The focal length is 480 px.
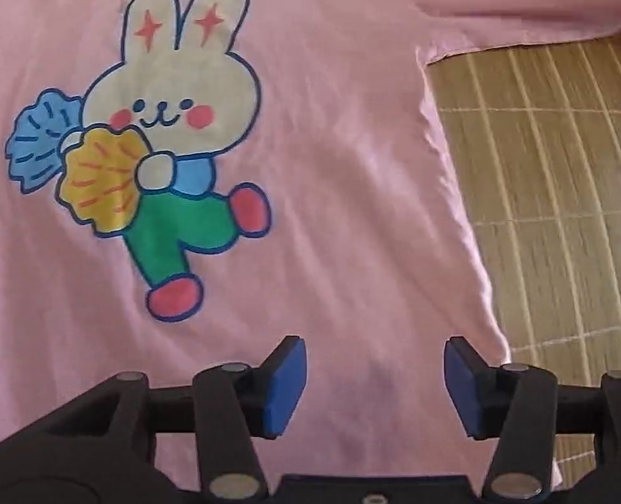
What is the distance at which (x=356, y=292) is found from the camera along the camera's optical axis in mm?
207

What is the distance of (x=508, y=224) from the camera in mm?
218

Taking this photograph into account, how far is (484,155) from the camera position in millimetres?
227

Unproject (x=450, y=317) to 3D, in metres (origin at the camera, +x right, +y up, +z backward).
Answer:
(0.061, -0.029, -0.204)

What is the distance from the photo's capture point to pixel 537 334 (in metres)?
0.203

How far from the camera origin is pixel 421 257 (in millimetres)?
212

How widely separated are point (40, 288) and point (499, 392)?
0.662 ft

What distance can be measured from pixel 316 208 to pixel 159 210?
0.240 ft

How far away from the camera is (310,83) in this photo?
23.5cm

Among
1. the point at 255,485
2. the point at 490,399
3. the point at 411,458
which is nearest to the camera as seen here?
the point at 255,485

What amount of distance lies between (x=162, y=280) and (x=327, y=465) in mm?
105

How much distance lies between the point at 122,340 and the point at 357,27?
199 millimetres

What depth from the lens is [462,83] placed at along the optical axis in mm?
239

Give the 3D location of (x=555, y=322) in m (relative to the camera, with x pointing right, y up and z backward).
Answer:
(0.115, -0.034, -0.205)

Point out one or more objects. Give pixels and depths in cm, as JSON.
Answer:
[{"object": "pink rabbit shirt", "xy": [274, 148], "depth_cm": 22.5}, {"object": "pink long-sleeved cotton shirt", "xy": [313, 103], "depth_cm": 23.2}]

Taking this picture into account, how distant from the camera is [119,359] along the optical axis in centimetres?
19.7

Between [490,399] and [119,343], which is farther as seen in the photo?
[119,343]

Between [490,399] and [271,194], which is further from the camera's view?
[271,194]
